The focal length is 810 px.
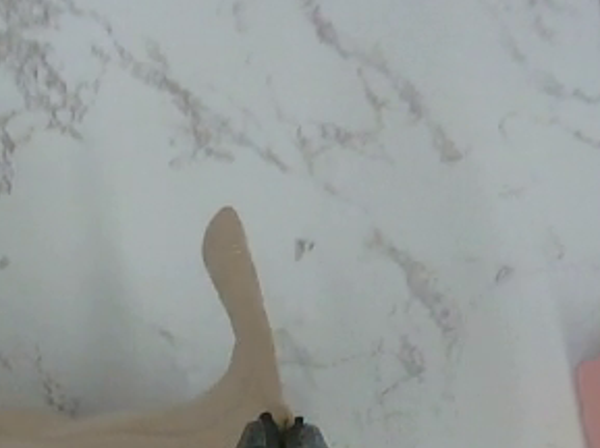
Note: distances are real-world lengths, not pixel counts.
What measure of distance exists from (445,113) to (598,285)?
0.420 feet

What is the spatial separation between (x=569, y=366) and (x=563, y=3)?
23.3 centimetres

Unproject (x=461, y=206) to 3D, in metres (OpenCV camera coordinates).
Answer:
(0.088, -0.008, 0.446)

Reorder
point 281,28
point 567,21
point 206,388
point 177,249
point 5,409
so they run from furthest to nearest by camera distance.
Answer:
point 567,21
point 281,28
point 177,249
point 206,388
point 5,409

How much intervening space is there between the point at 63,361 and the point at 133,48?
171 millimetres

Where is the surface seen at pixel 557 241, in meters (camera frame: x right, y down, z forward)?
(0.142, 0.011, 0.451)

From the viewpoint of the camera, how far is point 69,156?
0.405 metres

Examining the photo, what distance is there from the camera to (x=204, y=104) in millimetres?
434

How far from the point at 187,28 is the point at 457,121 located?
0.157 metres

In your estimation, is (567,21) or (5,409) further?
(567,21)

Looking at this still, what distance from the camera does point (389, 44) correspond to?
0.477 meters

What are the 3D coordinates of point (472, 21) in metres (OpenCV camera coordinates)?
(0.102, -0.118, 0.498)

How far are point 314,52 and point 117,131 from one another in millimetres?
120

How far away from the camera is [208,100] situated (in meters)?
0.436

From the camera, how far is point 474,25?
497 millimetres

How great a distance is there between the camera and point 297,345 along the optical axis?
392 mm

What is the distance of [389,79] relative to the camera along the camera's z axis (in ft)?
1.534

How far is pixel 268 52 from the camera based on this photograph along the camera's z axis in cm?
45.6

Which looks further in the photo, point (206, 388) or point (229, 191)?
point (229, 191)

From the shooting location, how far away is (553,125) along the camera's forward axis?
482 mm

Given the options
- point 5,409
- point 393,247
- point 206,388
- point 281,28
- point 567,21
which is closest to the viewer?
point 5,409

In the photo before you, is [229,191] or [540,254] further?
[540,254]

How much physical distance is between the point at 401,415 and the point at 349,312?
2.26 inches
